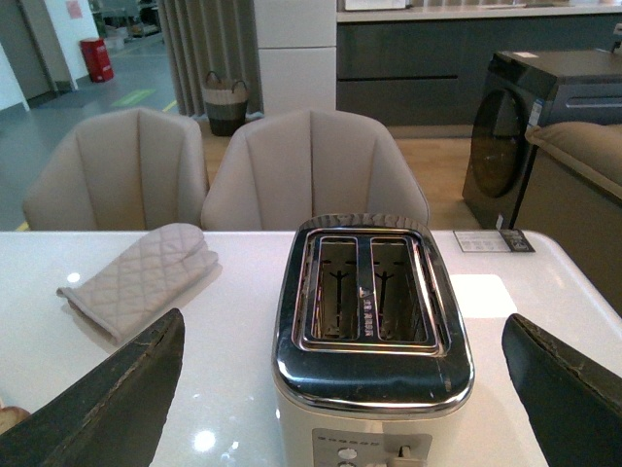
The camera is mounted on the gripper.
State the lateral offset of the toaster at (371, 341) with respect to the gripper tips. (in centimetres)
Right by 3.9 cm.

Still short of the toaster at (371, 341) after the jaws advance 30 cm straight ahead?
No.

